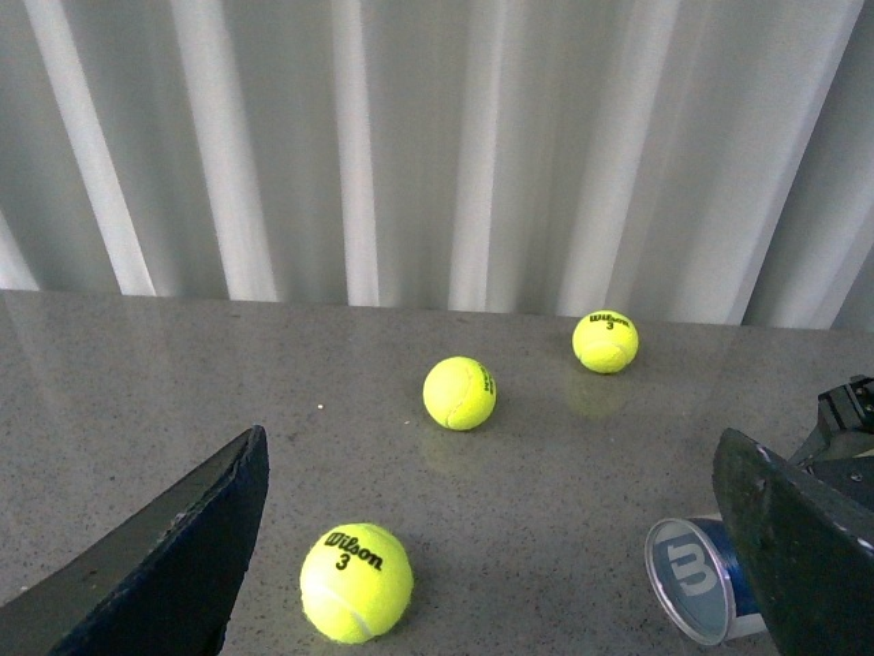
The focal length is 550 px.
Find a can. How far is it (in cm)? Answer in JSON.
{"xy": [680, 580], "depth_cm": 34.1}
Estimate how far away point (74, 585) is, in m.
0.062
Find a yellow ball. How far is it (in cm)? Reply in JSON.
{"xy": [357, 574], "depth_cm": 31.3}
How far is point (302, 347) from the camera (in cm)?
61.5
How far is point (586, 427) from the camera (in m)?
0.527
